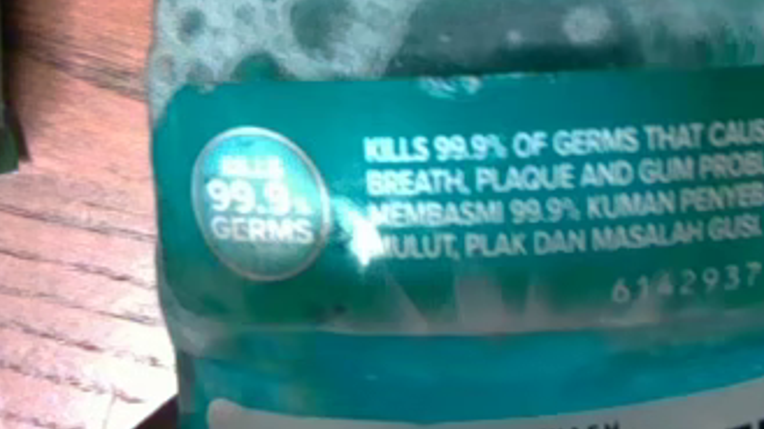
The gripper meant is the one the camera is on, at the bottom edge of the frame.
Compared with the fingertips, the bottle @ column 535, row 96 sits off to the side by 0.3 centimeters to the right.
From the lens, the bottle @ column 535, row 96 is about 5.4 centimeters away.
